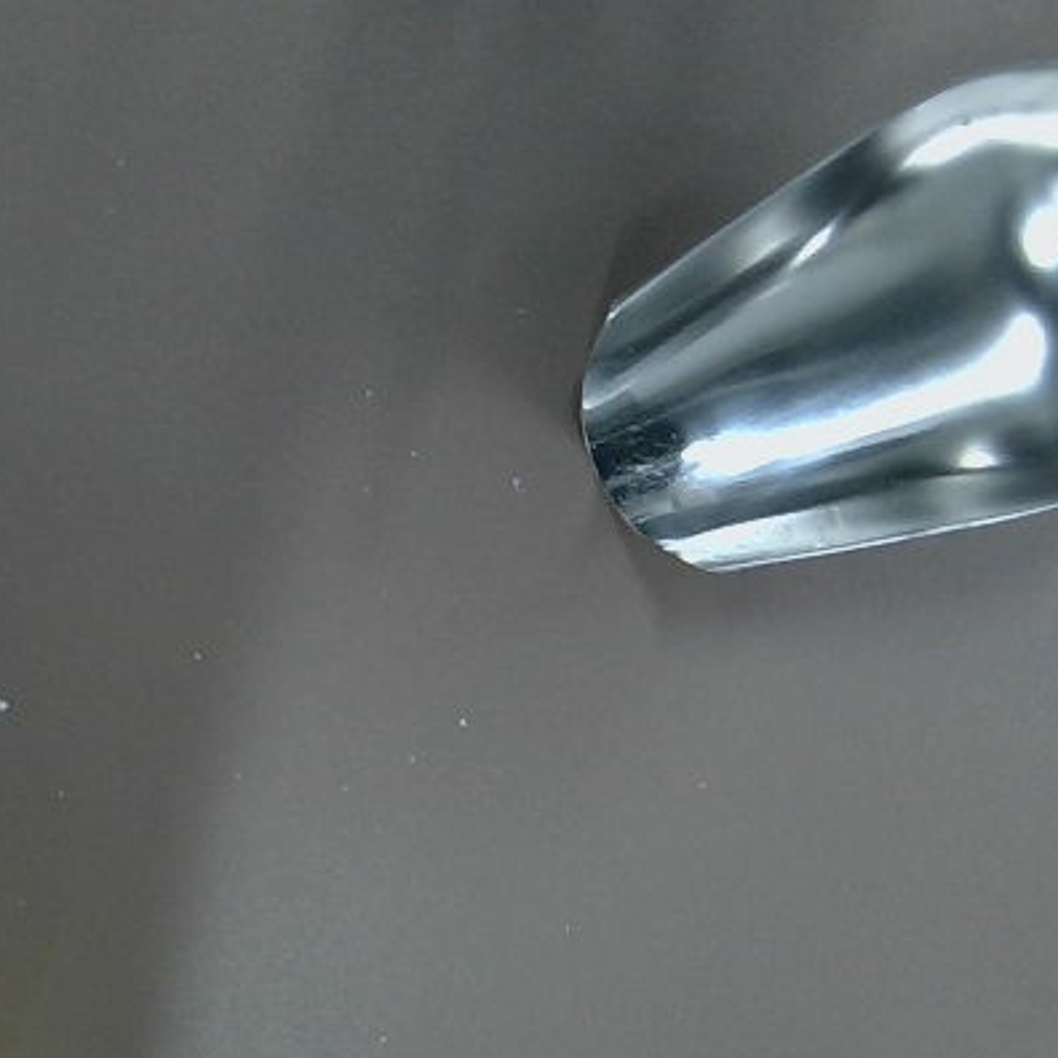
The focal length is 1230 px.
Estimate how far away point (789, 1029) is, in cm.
32.7
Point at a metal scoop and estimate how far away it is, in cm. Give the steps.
Pixel: (989, 308)
Edges: (835, 155), (1046, 507)
Span in pixels = √((1046 - 835)² + (507 - 155)²) = 410 px
True span ≈ 9.7 cm
Distance = focal length · true span / span in pixels = 1230 · 9.7 / 410 = 29.1 cm
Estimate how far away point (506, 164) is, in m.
0.309
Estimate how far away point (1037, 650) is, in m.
0.322
